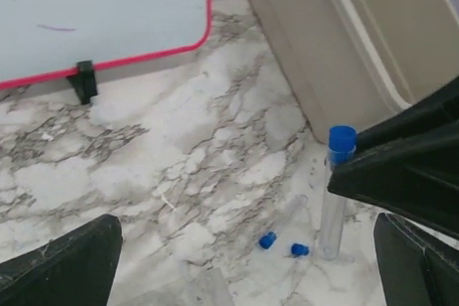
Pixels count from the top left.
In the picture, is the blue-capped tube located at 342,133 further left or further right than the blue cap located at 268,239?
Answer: Right
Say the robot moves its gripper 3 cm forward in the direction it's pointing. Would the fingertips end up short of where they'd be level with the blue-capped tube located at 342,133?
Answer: Yes
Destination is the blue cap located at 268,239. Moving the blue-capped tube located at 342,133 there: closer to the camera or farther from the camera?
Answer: Farther
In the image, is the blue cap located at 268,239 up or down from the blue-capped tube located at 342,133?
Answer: Down
